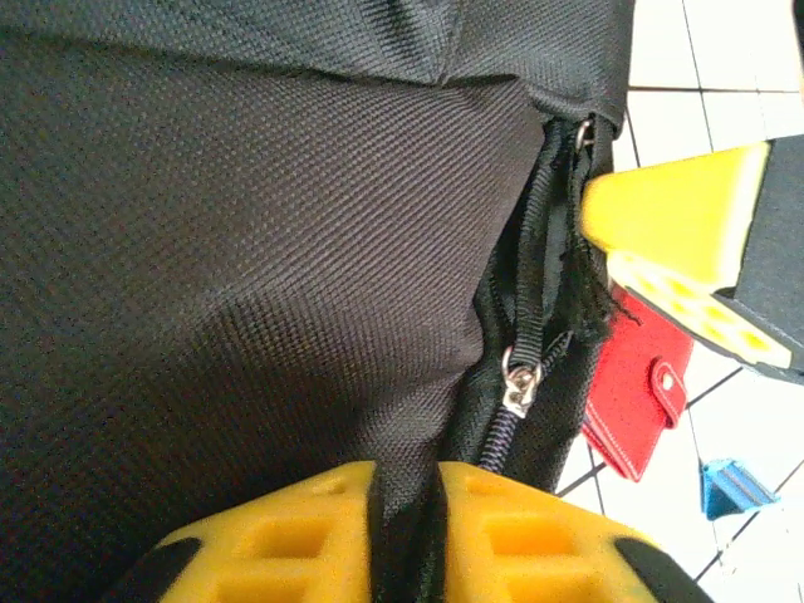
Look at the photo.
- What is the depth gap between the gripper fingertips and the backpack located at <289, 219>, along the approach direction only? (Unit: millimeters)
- 6 mm
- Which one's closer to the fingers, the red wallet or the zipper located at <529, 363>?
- The zipper
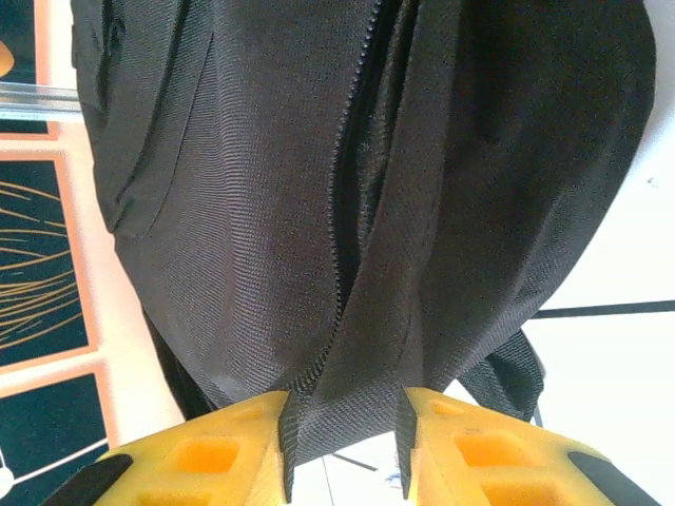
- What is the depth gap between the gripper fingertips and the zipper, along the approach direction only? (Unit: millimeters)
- 41 mm
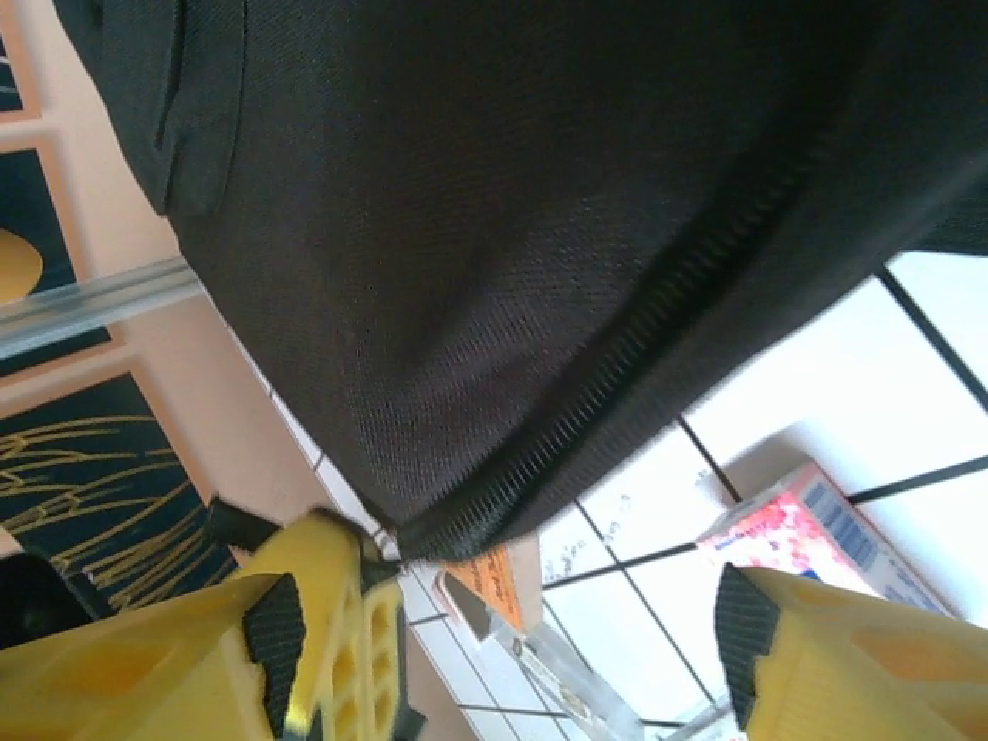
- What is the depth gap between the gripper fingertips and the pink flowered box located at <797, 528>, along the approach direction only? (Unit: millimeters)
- 95 mm
